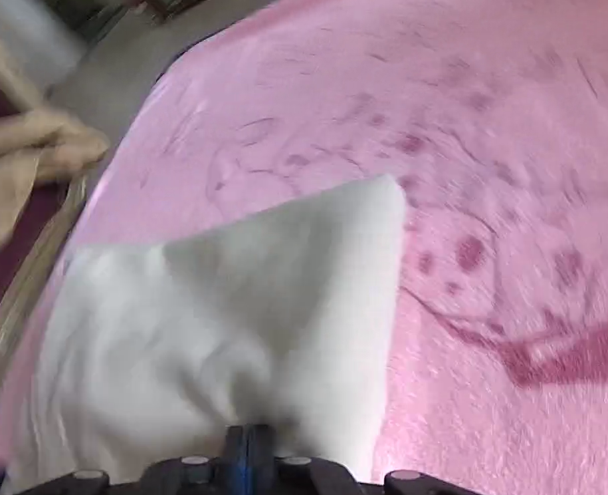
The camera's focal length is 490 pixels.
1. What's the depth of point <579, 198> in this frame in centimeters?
17.9
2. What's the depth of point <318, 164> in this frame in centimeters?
27.5
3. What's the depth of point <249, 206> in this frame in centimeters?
28.6
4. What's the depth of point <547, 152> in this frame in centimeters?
20.0
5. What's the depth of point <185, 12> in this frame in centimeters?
223.4
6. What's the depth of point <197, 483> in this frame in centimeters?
9.1
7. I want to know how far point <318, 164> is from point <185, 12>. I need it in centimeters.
233.5
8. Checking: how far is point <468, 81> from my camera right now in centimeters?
25.1
